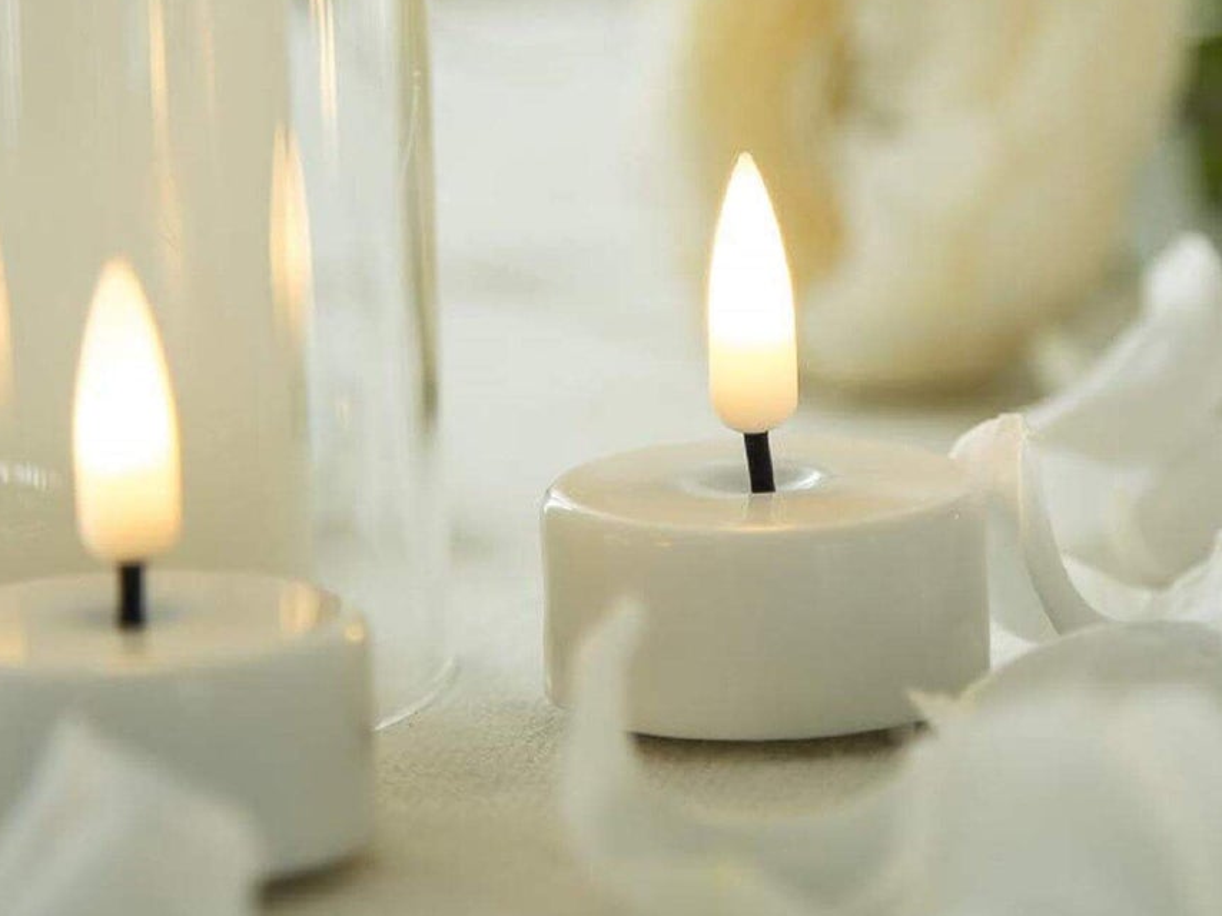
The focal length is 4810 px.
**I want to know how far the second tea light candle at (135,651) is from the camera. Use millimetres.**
355 millimetres

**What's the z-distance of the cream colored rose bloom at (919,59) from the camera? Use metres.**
0.570 metres

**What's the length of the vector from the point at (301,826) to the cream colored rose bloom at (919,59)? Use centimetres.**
22.9 centimetres

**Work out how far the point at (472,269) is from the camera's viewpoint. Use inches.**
25.2 inches

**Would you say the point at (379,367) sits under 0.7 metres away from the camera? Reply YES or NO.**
YES

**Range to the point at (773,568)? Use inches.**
15.2 inches

